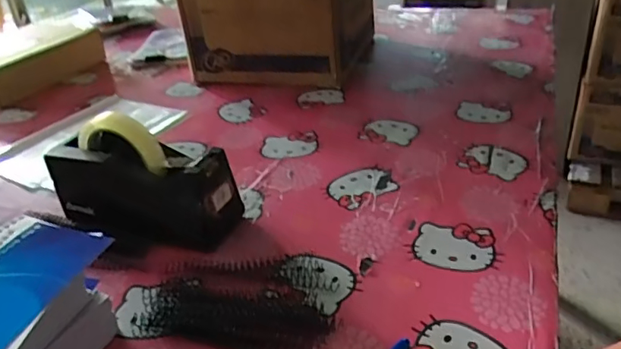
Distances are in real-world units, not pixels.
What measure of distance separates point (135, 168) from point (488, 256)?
36.8 centimetres

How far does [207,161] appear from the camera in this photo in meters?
0.543

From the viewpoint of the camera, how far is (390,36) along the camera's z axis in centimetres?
118.7

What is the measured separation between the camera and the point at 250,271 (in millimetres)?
517

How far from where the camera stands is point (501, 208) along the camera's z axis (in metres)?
0.587

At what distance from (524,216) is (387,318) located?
21.0cm

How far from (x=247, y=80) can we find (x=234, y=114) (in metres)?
0.112

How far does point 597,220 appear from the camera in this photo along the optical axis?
5.950 feet

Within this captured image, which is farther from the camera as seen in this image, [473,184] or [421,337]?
[473,184]

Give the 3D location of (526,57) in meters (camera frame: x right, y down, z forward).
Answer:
(0.413, -0.224, 1.020)

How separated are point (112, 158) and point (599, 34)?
5.071 feet

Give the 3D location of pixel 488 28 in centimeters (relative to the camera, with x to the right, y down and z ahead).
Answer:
(39.4, -32.4, 118.1)

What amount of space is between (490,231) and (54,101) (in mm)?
794

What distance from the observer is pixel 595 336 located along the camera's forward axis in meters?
1.531

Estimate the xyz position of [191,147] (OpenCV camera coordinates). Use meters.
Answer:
(-0.170, -0.039, 0.764)

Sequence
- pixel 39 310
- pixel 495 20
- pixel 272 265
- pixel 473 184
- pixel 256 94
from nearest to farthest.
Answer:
pixel 39 310, pixel 272 265, pixel 473 184, pixel 256 94, pixel 495 20

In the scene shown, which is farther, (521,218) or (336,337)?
(521,218)

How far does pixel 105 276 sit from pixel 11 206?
0.215 metres

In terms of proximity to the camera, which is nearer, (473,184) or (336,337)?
(336,337)

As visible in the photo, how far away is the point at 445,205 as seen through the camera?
1.971 feet

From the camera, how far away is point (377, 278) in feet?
1.664

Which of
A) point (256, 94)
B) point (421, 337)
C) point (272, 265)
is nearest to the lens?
point (421, 337)

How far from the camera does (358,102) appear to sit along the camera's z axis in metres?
0.825
